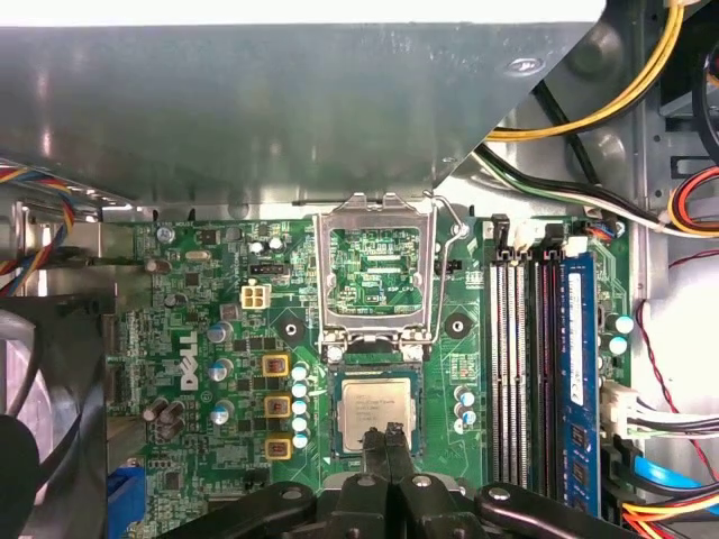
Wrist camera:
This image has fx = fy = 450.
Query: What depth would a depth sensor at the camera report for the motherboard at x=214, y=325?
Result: 19.7 cm.
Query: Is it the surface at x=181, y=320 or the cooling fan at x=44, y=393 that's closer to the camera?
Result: The cooling fan at x=44, y=393.
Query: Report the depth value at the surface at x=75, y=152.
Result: 11.9 cm.
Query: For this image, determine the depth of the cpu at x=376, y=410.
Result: 19.5 cm.
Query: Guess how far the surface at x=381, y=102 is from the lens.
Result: 9.0 cm.
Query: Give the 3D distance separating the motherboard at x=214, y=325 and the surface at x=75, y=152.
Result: 9.6 cm.
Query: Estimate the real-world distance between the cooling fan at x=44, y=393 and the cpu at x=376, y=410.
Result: 12.4 cm.
